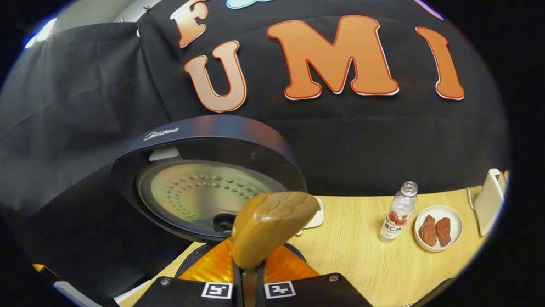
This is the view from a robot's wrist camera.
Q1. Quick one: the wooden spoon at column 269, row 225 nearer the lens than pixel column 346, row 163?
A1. yep

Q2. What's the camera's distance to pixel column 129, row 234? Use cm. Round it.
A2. 72

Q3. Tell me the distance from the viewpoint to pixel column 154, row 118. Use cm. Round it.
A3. 64

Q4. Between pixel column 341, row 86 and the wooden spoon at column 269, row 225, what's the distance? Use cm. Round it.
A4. 54

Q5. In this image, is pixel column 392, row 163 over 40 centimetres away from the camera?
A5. yep

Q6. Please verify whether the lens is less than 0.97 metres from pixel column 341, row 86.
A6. yep

